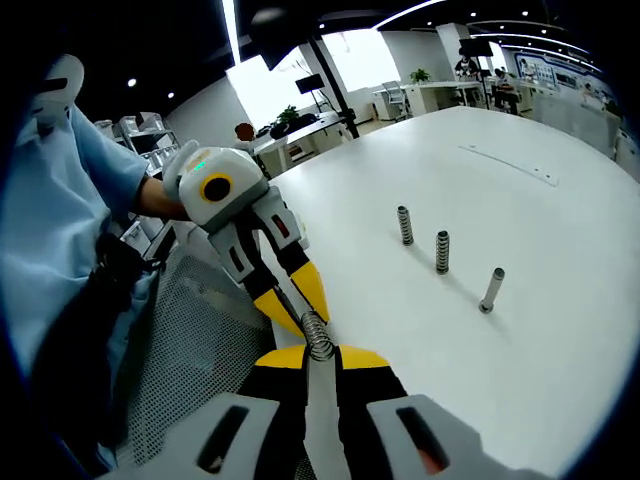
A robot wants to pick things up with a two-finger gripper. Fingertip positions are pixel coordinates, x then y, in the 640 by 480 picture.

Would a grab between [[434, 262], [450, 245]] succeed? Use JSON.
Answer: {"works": true}

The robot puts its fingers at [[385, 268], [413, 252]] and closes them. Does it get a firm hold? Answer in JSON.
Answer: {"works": false, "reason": "misses"}

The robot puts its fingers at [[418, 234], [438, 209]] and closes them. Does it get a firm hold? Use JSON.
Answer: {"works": false, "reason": "misses"}

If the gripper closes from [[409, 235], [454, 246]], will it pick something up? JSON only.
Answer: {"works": false, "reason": "finger_hits_object"}

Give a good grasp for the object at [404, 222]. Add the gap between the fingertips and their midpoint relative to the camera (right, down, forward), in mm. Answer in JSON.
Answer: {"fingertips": [[388, 238], [421, 217]], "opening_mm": 59, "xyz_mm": [110, -27, 266]}

